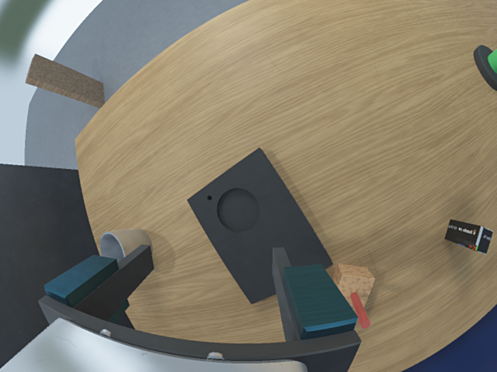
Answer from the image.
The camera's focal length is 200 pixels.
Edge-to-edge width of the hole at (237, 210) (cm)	5.3
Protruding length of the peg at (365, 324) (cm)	5.6
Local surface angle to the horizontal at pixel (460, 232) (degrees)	90
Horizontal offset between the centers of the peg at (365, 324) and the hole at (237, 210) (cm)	16.6
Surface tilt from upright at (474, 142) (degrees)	90
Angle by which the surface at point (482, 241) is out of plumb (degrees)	89
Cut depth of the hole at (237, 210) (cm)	0.6
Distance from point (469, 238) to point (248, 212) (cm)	27.6
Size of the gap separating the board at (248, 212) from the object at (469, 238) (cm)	16.8
